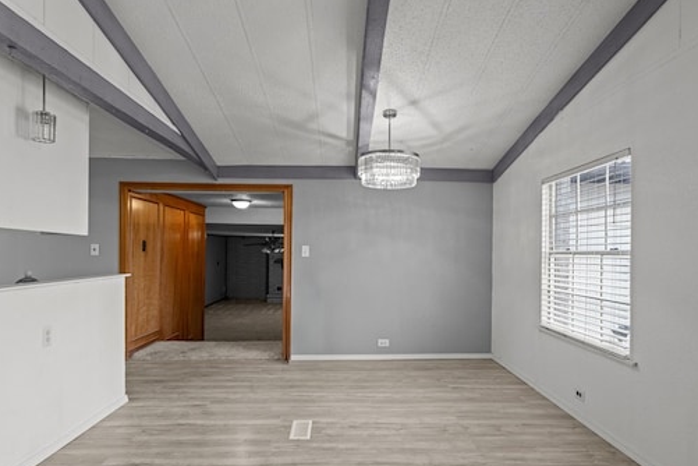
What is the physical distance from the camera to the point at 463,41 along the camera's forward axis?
2.90 m

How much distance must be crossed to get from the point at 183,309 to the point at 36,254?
2.42 m

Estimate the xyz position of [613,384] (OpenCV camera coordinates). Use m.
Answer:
(1.84, 1.05, 2.80)

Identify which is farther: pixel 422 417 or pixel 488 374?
pixel 488 374

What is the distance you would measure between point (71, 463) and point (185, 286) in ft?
15.4

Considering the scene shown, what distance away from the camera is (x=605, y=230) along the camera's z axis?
304 centimetres

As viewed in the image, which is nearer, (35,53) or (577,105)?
(35,53)

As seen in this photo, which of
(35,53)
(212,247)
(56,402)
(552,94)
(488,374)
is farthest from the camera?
(212,247)

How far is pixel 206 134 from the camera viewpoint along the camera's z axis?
14.3 ft

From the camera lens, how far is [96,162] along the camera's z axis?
203 inches

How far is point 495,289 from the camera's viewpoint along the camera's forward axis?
5.04 m

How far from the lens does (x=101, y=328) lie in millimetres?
3399

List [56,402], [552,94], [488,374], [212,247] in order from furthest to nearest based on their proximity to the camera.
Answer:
[212,247], [488,374], [552,94], [56,402]

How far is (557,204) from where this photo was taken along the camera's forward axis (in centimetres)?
377

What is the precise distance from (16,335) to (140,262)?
329 centimetres

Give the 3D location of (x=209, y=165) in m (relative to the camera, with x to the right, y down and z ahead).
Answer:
(-1.56, -0.75, 4.85)

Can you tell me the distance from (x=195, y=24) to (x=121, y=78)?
2.26ft

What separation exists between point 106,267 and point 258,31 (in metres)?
3.58

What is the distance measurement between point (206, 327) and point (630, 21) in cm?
820

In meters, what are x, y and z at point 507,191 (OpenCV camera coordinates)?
(1.83, -0.47, 4.75)

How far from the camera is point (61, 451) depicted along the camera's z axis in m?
2.78

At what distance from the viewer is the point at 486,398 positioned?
12.0 ft

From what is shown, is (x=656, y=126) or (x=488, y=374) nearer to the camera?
(x=656, y=126)
